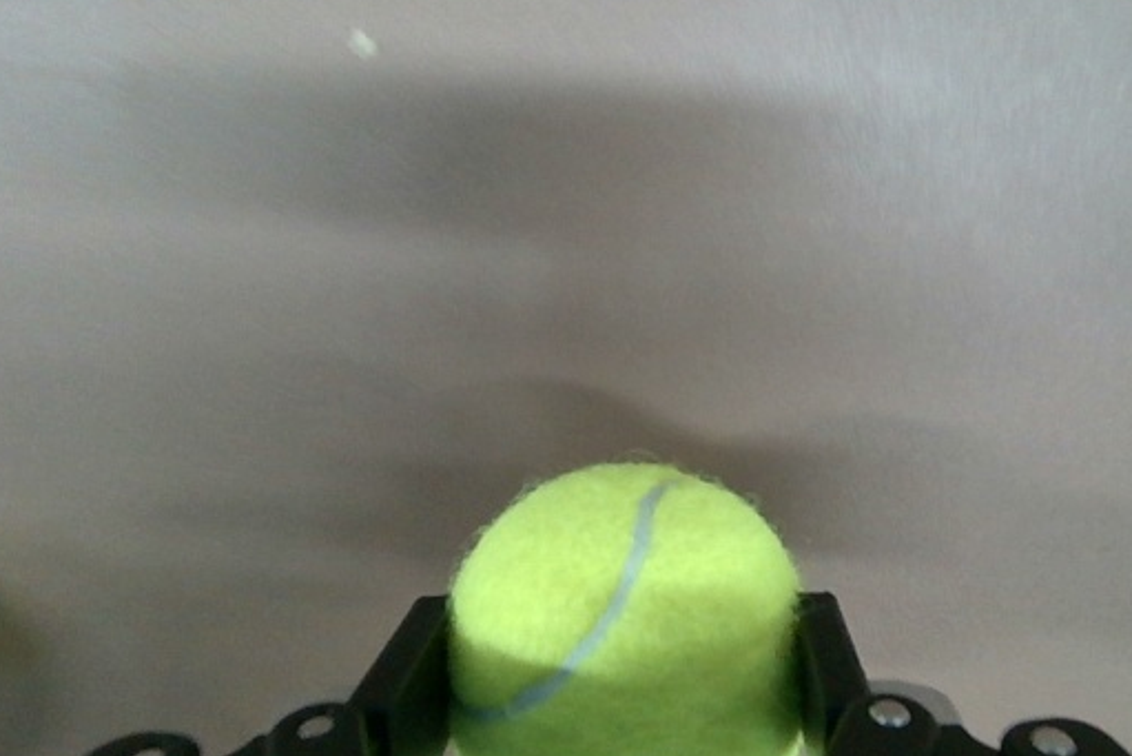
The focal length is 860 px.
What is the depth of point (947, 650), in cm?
22.5
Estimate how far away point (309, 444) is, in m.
0.223
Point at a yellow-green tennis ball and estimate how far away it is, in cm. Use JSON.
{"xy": [625, 714], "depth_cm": 12.4}
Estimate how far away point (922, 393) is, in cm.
21.1
